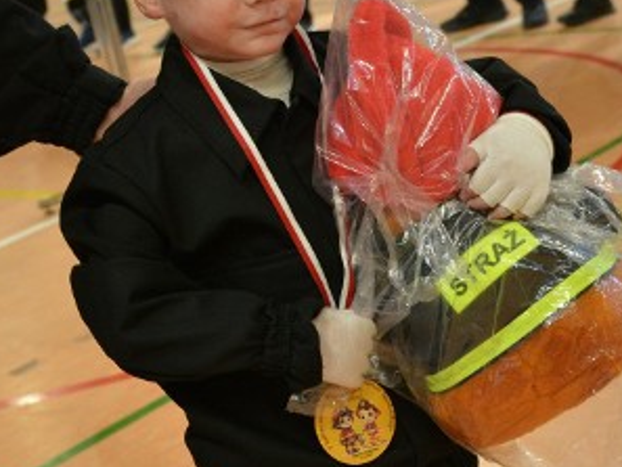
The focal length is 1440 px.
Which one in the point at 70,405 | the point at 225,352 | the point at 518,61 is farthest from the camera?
the point at 518,61

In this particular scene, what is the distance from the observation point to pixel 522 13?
6.85m

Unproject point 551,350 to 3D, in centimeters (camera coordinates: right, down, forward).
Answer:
(25, 12, 150)

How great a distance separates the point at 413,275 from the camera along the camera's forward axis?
155 centimetres

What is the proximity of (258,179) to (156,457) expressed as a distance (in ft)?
5.38

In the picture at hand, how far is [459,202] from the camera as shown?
1556 millimetres

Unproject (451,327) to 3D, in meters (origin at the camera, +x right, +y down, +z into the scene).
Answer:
(0.15, 0.10, 1.52)

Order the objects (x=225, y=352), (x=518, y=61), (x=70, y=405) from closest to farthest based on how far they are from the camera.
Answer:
(x=225, y=352)
(x=70, y=405)
(x=518, y=61)

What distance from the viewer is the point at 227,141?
162 cm

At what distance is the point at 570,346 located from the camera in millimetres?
1508

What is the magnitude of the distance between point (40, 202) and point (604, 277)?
13.7 feet

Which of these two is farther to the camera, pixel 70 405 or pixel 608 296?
pixel 70 405

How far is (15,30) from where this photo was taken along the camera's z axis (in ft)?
5.60

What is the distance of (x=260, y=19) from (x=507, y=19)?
18.4ft

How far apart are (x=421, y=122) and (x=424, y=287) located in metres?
0.18

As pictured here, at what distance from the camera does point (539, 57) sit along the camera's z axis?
606 centimetres

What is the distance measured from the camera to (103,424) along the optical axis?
3.38m

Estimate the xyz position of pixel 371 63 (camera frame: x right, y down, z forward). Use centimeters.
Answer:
(7, -19, 161)

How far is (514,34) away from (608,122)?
1.85m

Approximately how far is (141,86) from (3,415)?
2.00m

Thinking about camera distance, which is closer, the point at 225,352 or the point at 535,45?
the point at 225,352

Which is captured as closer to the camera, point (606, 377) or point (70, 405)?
point (606, 377)

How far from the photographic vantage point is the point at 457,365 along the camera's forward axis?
152cm
